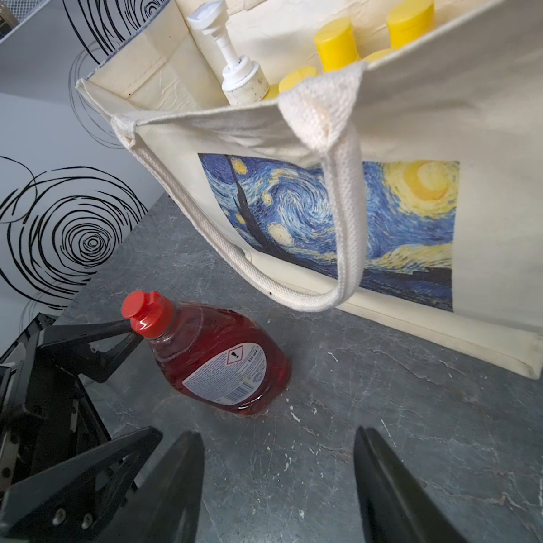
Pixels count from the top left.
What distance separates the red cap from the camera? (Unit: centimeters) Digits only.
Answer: 21
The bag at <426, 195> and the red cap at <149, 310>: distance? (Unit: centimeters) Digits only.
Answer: 19
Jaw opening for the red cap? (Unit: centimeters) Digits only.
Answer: 3
